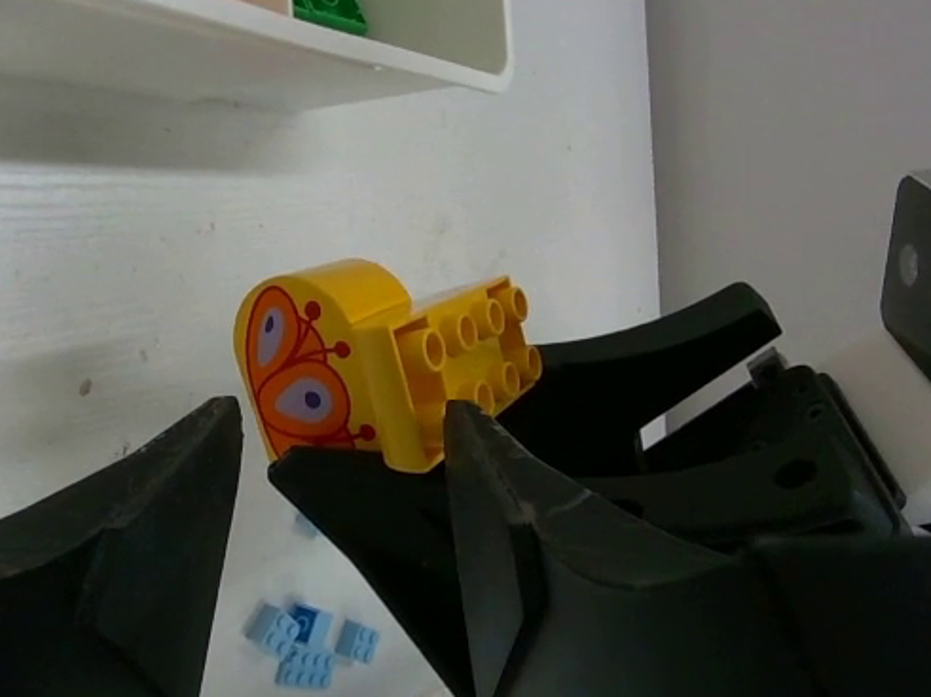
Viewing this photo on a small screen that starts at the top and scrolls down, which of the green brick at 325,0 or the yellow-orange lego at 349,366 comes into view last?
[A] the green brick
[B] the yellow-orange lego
[B] the yellow-orange lego
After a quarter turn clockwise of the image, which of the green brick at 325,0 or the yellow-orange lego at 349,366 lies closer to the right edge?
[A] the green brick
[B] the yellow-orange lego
[A] the green brick
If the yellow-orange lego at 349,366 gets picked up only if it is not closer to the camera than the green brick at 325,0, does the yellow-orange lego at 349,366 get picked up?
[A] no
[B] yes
[A] no
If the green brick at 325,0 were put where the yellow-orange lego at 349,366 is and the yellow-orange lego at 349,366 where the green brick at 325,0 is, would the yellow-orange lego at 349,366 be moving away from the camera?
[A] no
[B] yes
[B] yes
